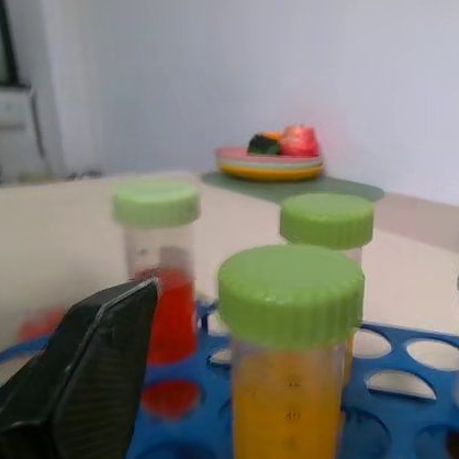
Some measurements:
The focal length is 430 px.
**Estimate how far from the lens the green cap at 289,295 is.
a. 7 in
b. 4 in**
b. 4 in

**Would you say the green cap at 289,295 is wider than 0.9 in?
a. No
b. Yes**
b. Yes

